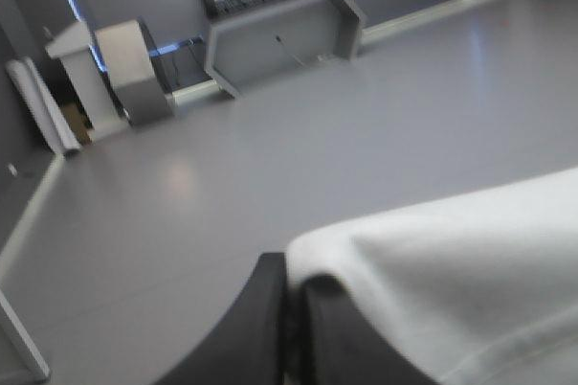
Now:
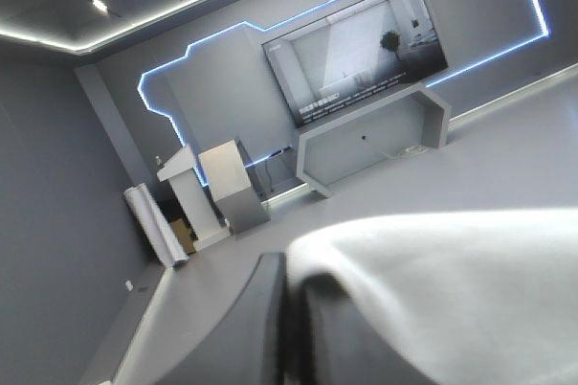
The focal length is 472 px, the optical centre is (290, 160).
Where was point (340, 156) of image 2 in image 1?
[252, 55]
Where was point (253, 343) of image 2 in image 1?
on the gripper
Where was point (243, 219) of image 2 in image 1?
[144, 112]
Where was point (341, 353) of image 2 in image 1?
on the gripper
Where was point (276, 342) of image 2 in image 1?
on the gripper
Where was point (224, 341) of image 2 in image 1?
on the gripper
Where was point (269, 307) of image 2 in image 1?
on the gripper
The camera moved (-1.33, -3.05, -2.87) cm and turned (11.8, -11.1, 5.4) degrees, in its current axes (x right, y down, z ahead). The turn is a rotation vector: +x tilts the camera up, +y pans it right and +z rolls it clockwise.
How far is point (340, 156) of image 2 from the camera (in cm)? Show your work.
Same point in image 1: (252, 55)
Lens distortion: small
Without the rotation = (252, 55) rotated by (-11.8, 11.1, -5.4) degrees = (339, 154)
Parallax in y = 154 - 156 = -2 px, too small to triangulate
Depth by eye ~ 601.4 cm
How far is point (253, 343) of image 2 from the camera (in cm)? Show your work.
Same point in image 1: it moves with the camera, so can't triangulate
Depth by eye ~ 7.7 cm
